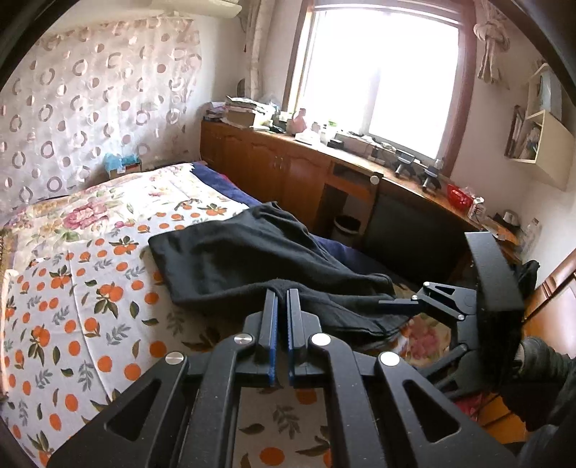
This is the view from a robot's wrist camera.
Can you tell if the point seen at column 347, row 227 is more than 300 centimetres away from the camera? No
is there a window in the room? Yes, there's a bright window above the wooden counter.
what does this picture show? A gripper over a dark piece of clothing laid on a floral-covered bed in a room with a wooden counter by a window.
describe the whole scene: A dark garment is spread out on a bed with an orange and grey floral cover, and the black gripper reaches in from the bottom and right. Behind the bed, a long wooden counter with cabinets runs under a bright window and is cluttered with assorted items. Patterned curtains hang on the left and a small shelf is on the wall at the right.
